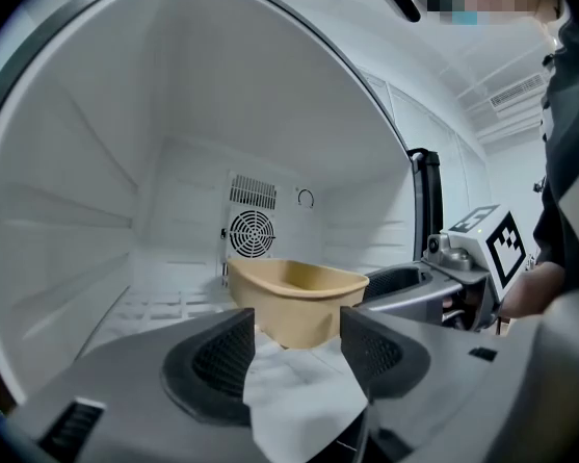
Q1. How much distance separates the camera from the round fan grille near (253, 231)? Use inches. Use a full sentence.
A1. Along the camera's viewing axis, the round fan grille near (253, 231) is 10.4 in out.

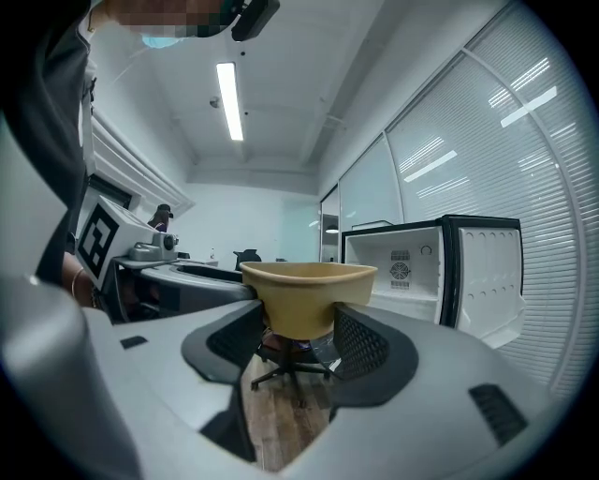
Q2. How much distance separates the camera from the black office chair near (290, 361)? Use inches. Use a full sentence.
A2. Along the camera's viewing axis, the black office chair near (290, 361) is 28.1 in out.

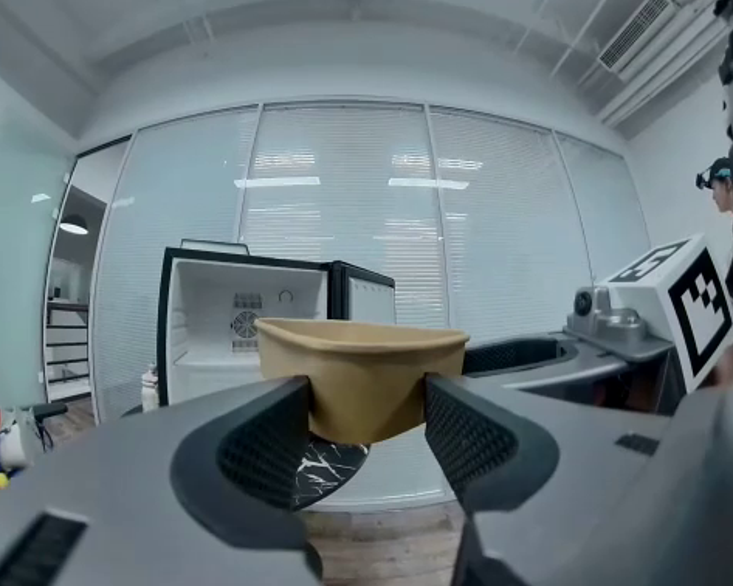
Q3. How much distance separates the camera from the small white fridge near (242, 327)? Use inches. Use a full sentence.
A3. Along the camera's viewing axis, the small white fridge near (242, 327) is 26.8 in out.

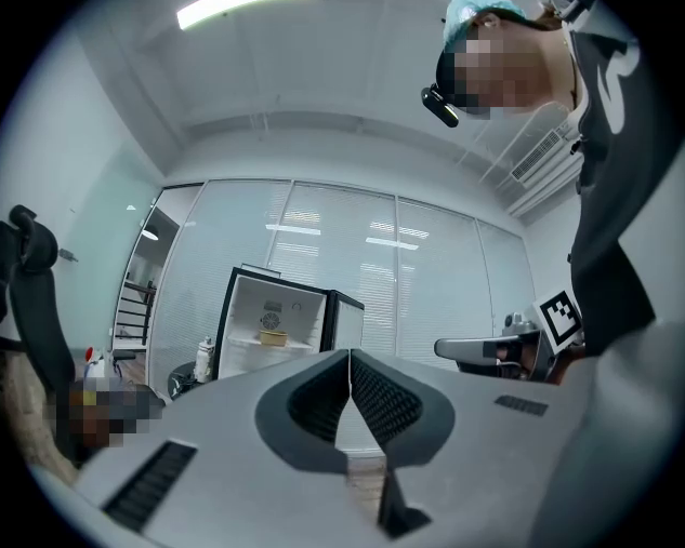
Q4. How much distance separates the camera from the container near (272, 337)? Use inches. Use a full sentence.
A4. Along the camera's viewing axis, the container near (272, 337) is 23.1 in out.

